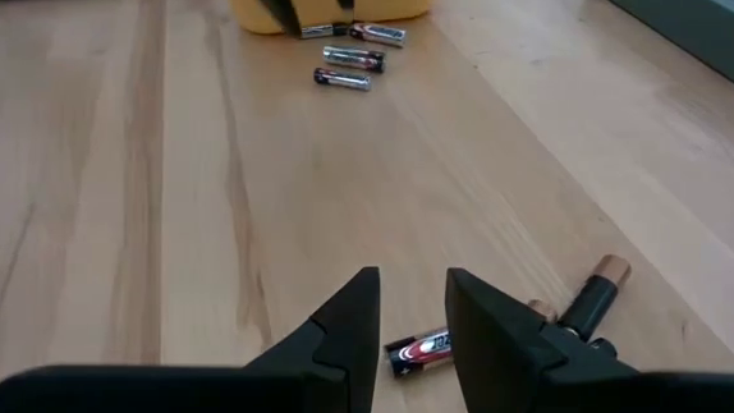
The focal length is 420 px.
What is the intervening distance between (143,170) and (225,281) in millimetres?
102

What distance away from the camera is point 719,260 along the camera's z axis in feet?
0.66

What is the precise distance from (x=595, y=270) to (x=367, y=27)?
10.38 inches

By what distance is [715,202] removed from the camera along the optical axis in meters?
0.23

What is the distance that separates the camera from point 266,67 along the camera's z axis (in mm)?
329

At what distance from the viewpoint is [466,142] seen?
0.27 metres

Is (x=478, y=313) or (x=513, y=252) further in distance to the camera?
(x=513, y=252)

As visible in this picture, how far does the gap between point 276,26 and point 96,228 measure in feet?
0.71

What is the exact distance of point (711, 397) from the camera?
3.4cm

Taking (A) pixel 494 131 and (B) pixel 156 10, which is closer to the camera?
(A) pixel 494 131

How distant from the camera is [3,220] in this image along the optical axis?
0.750ft

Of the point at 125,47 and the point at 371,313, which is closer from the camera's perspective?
the point at 371,313

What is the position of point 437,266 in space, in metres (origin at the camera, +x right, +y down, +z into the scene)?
(0.035, 0.030, 0.204)

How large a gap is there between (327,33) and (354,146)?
146 millimetres

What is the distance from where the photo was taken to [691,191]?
0.23 m

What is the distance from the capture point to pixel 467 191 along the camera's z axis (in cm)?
23.7

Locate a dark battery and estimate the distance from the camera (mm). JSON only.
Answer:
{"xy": [421, 352], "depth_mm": 165}

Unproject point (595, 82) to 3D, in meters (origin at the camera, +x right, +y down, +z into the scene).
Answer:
(0.172, -0.093, 0.307)
